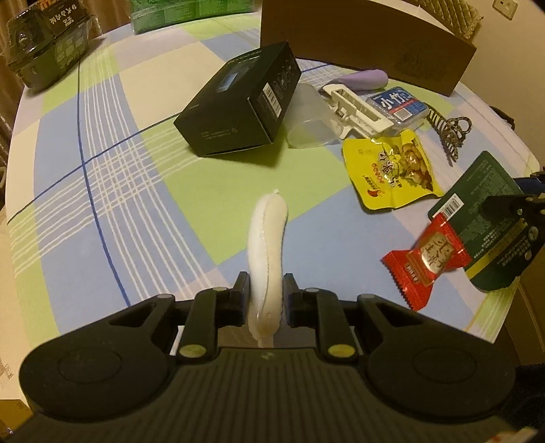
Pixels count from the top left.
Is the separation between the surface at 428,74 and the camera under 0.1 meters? nope
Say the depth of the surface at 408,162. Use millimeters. The camera is 211 millimeters from the surface at 408,162.
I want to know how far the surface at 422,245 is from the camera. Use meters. 0.167 meters.
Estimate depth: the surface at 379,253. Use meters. 0.189 meters from the camera.
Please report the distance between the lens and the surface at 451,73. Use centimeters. Looks like 28.1 centimeters.
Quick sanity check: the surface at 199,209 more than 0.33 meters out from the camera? nope
